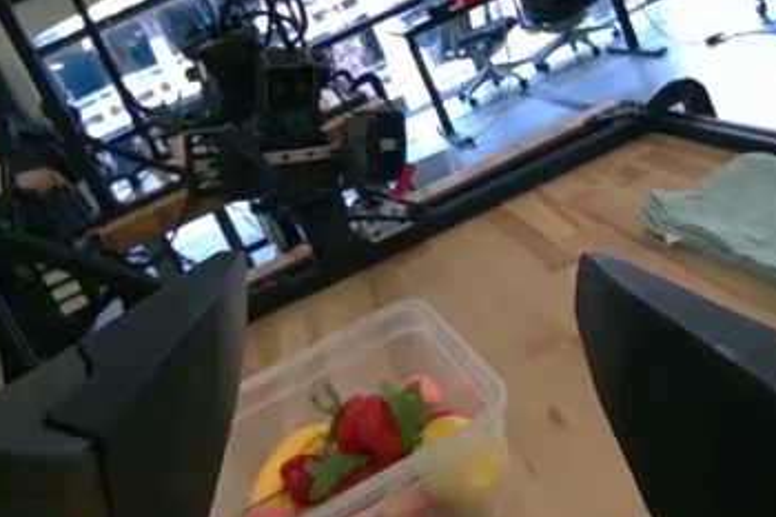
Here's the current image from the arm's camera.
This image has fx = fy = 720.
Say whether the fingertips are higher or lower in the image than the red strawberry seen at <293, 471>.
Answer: higher
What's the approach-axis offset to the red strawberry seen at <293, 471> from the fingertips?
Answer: 22.3 centimeters
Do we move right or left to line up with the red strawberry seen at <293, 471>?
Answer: left
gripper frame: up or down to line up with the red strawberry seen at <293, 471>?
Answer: down
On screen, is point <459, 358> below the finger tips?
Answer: yes
